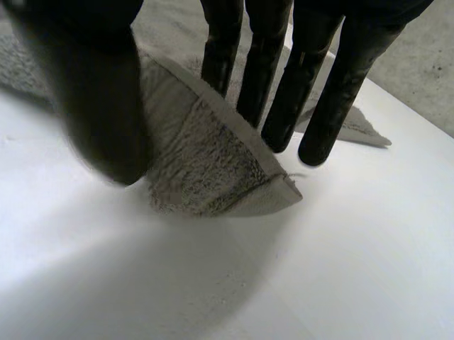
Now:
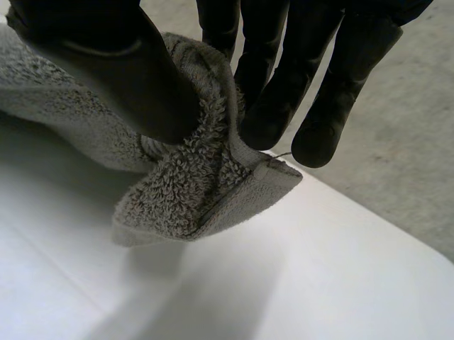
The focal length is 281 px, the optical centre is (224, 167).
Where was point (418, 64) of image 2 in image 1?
out of view
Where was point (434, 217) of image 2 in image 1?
out of view
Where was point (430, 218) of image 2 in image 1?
out of view
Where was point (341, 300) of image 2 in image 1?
out of view
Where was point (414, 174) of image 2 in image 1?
out of view
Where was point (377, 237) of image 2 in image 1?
out of view
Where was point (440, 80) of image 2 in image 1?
out of view
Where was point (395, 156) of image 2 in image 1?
out of view
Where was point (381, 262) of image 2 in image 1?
out of view
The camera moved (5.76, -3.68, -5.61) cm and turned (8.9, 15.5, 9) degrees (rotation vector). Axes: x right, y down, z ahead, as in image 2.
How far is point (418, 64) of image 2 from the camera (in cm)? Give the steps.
Match in image 1: out of view, so can't triangulate
Depth ≈ 52.3 cm
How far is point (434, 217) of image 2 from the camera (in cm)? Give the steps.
Match in image 1: out of view, so can't triangulate
Depth ≈ 57.0 cm
